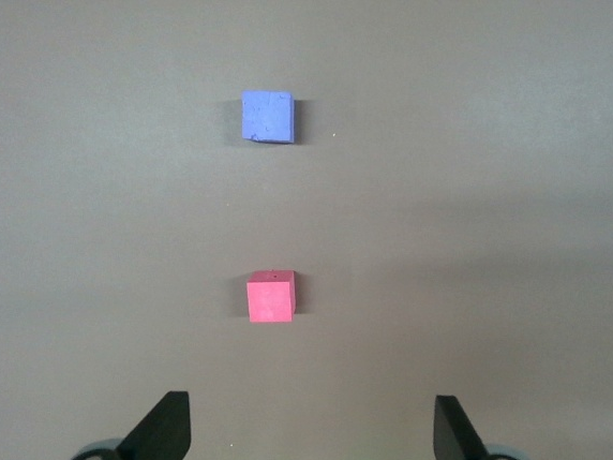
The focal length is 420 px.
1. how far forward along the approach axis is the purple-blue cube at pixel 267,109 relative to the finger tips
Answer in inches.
About 14.9 in along the axis.
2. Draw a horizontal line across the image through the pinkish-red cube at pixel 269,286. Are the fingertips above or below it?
In the image, the fingertips are below the pinkish-red cube at pixel 269,286.
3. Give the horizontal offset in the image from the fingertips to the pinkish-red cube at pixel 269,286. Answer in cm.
Estimate: 8.7 cm left.
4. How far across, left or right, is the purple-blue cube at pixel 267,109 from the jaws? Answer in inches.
Estimate: 3.2 in left.
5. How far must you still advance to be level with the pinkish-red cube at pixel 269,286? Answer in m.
0.414 m ahead.
